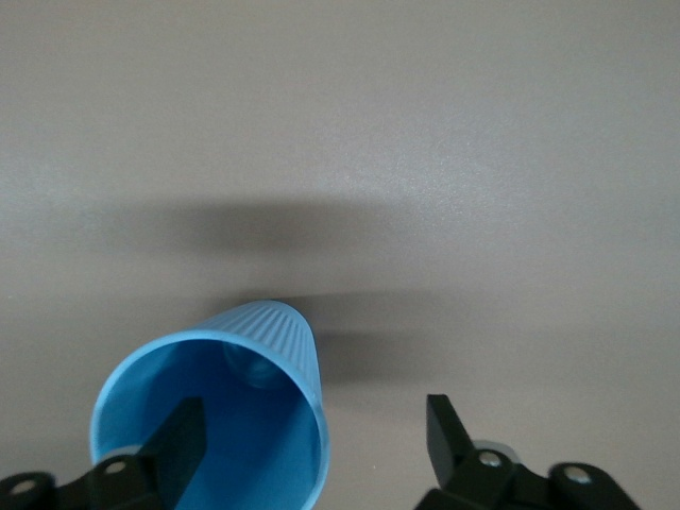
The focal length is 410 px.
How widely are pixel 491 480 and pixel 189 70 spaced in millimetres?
235

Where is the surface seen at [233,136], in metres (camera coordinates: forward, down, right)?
(0.230, -0.067, -0.061)

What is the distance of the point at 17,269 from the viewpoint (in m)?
0.241

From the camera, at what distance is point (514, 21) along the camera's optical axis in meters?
0.221

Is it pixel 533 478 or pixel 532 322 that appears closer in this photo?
pixel 533 478

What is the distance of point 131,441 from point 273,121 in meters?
0.168

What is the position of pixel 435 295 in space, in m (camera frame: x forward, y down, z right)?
(0.241, 0.023, 0.054)

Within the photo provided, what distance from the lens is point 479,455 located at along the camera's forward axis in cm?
10.8

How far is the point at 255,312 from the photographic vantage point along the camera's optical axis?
0.197 meters

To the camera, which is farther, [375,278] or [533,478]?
[375,278]

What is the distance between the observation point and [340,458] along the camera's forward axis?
0.255 metres

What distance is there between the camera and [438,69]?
224mm

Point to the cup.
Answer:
[255, 351]

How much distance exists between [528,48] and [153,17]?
0.205 metres

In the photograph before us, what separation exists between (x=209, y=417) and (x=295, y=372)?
8.3 cm

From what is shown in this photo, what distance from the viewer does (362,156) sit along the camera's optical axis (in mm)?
231

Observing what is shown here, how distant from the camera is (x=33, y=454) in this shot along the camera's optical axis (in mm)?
256

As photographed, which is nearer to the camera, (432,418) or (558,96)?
(432,418)
